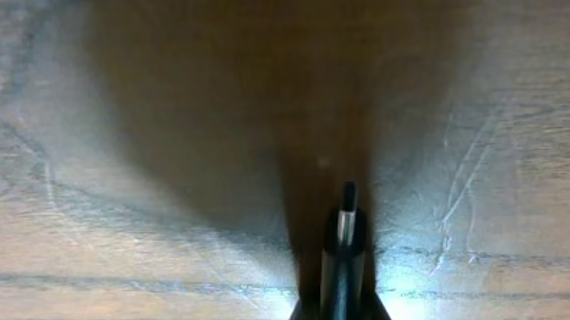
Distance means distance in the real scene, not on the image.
Pixel 244,87 lies at a distance from pixel 178,154 of about 0.6 inches.
In this image, the depth of pixel 413,306 is roughly 3.6 inches.
The distance between the lens and pixel 272,173 is 2.8 inches.
Pixel 508,180 and pixel 266,313 sit about 2.1 inches from each other.
